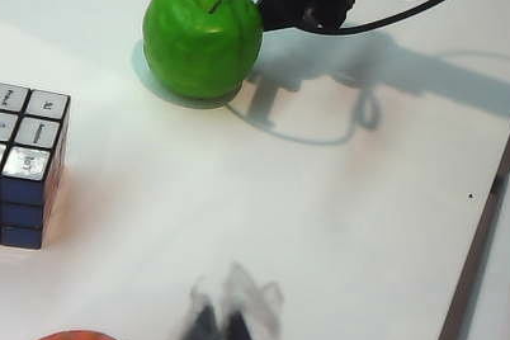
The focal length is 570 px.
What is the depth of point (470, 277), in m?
0.374
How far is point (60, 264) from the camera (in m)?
0.292
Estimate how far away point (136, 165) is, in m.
0.348
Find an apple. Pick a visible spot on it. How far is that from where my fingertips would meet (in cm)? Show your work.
Where the fingertips would meet: pixel (218, 332), depth ≈ 9.5 cm
Apple: pixel (201, 37), depth ≈ 35.6 cm
Forward = object depth - fingertip depth = 35.6 - 9.5 = 26.1 cm
Right of the fingertips ≈ -3.6 cm
Down from the fingertips ≈ -7.8 cm
Distance = √(forward² + right² + down²) = √(26.1² + (-3.6)² + (-7.8)²) = 27.5 cm
